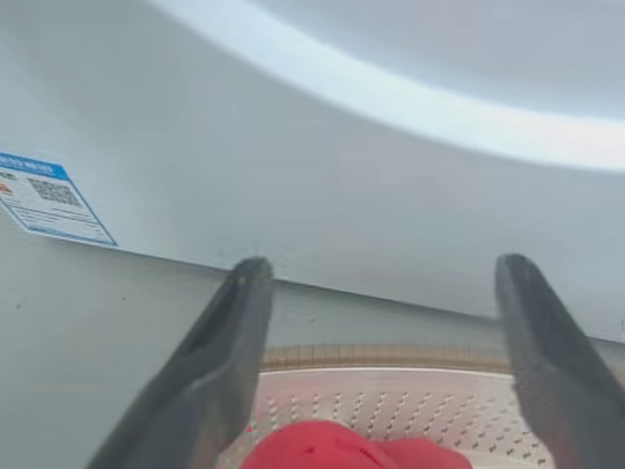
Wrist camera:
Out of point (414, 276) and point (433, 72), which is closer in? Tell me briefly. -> point (433, 72)
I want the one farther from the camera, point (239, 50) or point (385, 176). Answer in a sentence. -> It would be point (385, 176).
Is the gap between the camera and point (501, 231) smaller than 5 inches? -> No
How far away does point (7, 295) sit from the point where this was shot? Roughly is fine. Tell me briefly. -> Roughly 19 inches from the viewpoint.
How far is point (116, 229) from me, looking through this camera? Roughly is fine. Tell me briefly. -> About 17 inches.
